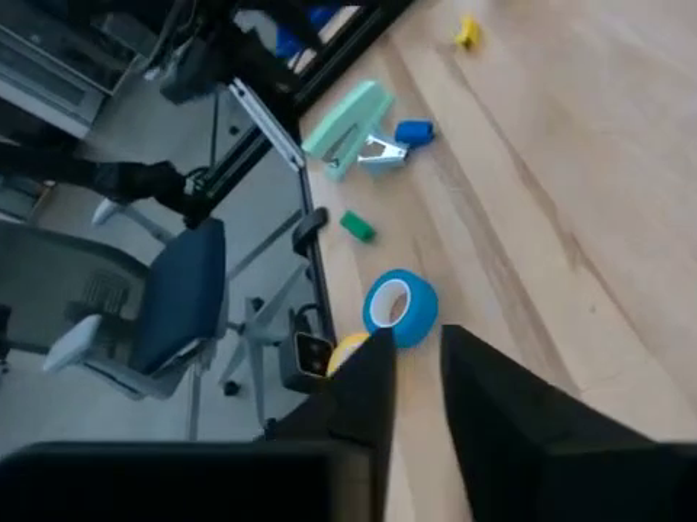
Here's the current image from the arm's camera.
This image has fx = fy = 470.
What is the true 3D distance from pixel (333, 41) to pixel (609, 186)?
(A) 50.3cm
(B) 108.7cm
(A)
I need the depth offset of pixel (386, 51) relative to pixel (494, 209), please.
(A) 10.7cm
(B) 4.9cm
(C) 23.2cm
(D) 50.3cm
(C)
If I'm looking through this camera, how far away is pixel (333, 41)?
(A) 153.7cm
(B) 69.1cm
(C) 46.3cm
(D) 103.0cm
(B)
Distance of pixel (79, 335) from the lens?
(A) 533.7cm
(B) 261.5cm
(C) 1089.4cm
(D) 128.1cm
(D)
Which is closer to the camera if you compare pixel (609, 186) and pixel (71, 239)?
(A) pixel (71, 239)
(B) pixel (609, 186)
(B)
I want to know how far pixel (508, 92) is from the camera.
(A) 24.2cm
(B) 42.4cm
(B)
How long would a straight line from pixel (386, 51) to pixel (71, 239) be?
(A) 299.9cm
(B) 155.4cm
(B)
